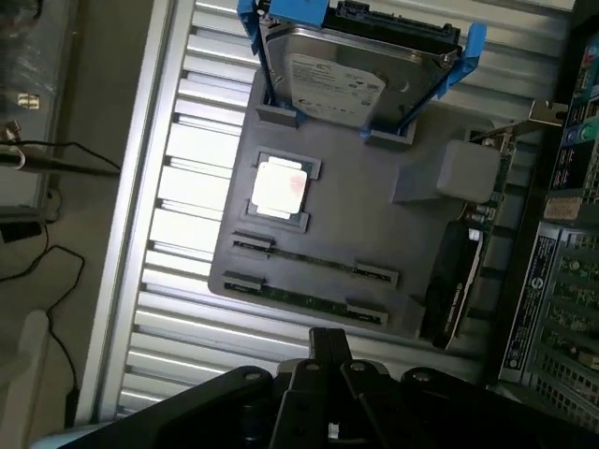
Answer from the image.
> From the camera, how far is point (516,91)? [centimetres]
32.2 centimetres
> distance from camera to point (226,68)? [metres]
0.329 metres
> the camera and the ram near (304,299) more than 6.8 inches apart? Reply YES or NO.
YES
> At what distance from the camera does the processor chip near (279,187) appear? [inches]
12.3 inches
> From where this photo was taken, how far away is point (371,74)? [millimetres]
204 millimetres
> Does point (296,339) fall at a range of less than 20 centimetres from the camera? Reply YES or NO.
NO
